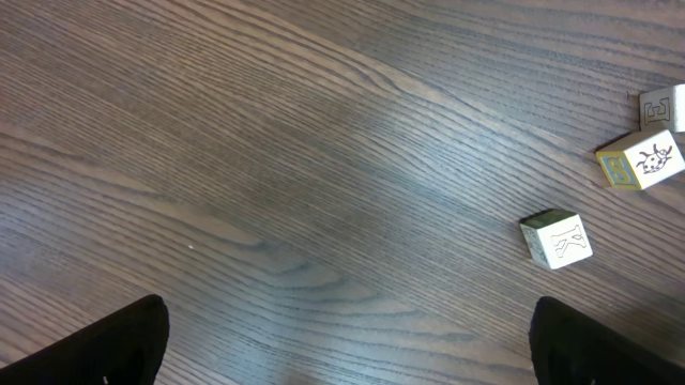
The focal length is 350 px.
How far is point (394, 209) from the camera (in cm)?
26.8
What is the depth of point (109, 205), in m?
0.282
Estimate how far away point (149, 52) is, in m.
0.270
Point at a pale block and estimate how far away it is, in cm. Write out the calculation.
Position in the image: (661, 102)
Opposite edges: (661, 89), (661, 129)
Size in the image = 129 - 89 = 40 px
Real size ≈ 2.7 cm
Depth = focal length × real size / size in the image = 350 × 2.7 / 40 = 23.6 cm
